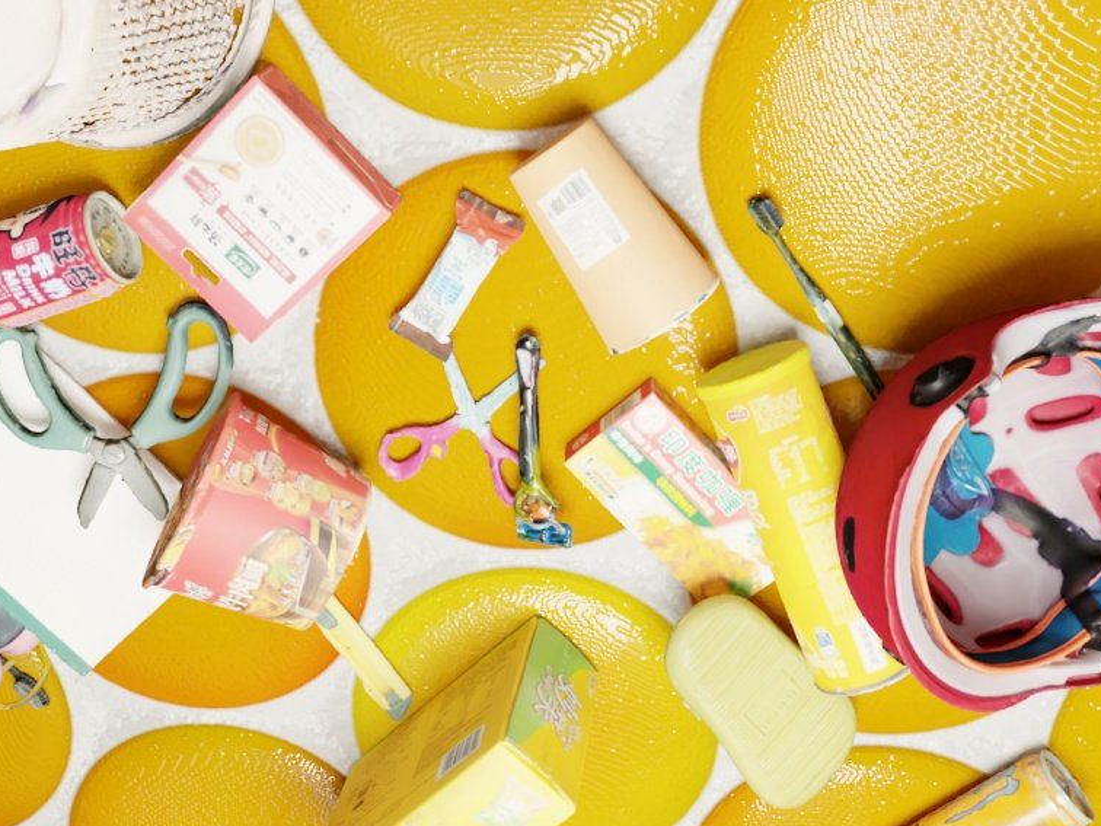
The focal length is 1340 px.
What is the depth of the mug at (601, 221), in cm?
78.3
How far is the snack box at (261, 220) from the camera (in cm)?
81.8
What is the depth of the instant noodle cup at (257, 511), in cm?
86.7
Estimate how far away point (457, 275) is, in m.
0.817
